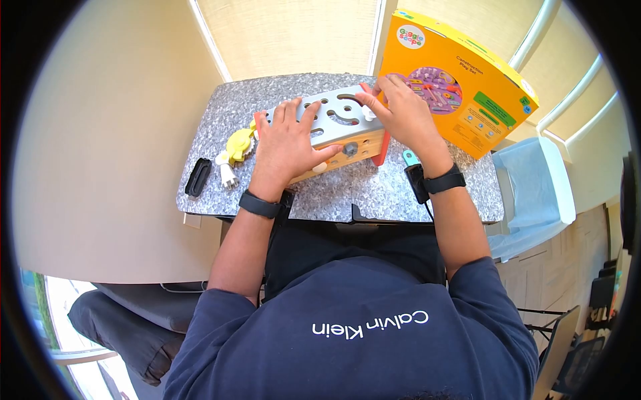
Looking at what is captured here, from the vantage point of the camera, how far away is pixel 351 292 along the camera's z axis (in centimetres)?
26.0

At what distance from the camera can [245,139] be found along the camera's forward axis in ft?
1.562

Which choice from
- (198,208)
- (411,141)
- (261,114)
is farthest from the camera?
(198,208)

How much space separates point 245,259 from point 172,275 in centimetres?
69.6

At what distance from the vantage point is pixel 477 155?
0.483 metres

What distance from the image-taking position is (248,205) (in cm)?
28.9

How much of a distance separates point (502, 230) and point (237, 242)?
1464 millimetres

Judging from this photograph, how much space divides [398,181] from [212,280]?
457 mm

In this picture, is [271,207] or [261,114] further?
[261,114]

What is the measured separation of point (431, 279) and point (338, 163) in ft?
1.166

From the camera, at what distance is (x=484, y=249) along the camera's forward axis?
0.875ft

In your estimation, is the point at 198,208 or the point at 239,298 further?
the point at 198,208

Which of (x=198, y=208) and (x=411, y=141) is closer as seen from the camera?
(x=411, y=141)

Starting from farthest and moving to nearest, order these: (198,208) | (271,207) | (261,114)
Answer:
(198,208) → (261,114) → (271,207)

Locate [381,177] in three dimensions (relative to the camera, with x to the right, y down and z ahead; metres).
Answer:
(0.139, -0.064, 0.485)

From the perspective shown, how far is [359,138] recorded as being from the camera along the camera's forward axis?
36.5 cm

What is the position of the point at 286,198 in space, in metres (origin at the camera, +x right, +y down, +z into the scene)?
(-0.065, -0.008, 0.340)

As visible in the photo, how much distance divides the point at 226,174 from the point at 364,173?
1.104 ft

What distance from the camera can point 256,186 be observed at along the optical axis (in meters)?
0.288

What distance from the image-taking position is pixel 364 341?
16.8 centimetres

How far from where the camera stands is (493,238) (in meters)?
0.756

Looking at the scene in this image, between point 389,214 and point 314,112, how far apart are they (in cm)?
28.1

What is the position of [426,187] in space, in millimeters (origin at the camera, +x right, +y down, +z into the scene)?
(166, -26, 306)
